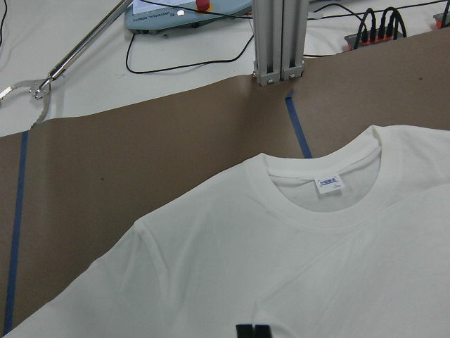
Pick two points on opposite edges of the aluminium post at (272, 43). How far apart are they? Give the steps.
Real size ≈ 6.6 cm
Opposite edges: (254, 43), (304, 43)
Size in pixels = 304 - 254 = 50 px
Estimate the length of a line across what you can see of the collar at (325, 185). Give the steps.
Real size ≈ 17.4 cm
Opposite edges: (262, 201), (400, 167)
Size in pixels = √((400 - 262)² + (201 - 167)²) = 142 px
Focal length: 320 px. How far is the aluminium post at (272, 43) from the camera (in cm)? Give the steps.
Distance from the camera = focal length · real size / size in pixels = 320 · 6.6 / 50 = 42.2 cm
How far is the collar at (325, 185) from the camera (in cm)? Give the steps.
Distance from the camera = focal length · real size / size in pixels = 320 · 17.4 / 142 = 39.2 cm
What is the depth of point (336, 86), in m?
0.464
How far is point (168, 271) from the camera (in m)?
0.379
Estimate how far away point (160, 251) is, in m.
0.391
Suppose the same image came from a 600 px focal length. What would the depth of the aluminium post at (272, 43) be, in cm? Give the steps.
Distance from the camera = focal length · real size / size in pixels = 600 · 6.6 / 50 = 79.2 cm
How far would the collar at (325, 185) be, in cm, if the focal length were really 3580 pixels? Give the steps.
Distance from the camera = focal length · real size / size in pixels = 3580 · 17.4 / 142 = 438.7 cm
